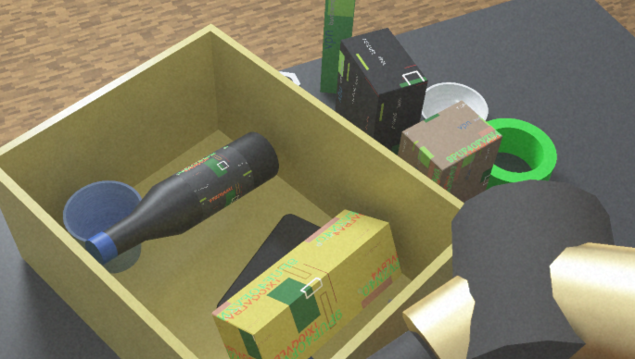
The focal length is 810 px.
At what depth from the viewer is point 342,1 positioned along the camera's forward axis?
996mm

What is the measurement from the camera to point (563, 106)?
112.2cm

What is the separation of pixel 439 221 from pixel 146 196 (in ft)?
1.007

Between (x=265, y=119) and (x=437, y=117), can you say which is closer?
(x=437, y=117)

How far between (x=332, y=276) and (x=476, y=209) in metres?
0.349

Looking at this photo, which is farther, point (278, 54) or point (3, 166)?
point (278, 54)

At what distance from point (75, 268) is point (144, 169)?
9.68 inches

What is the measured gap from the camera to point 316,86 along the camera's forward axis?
3.697ft

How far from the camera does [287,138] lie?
3.105 ft

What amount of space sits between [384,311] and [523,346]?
302 millimetres

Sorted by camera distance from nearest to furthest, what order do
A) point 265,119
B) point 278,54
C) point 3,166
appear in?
1. point 3,166
2. point 265,119
3. point 278,54

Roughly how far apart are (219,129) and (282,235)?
194mm

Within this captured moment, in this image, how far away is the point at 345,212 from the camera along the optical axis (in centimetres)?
89.8

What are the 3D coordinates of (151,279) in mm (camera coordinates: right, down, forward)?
(-187, 113, 914)

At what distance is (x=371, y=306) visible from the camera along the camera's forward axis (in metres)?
0.902

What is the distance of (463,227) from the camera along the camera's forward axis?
19.12 inches

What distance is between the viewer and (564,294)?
0.416 metres

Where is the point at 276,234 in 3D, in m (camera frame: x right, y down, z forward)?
(-0.048, 0.065, 0.950)

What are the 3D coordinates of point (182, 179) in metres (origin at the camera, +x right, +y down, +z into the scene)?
(-0.143, 0.001, 0.860)

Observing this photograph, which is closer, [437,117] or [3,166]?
[3,166]

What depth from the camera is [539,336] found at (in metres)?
0.407

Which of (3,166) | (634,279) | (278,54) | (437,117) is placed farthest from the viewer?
(278,54)

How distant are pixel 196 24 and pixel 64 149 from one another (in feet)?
5.175
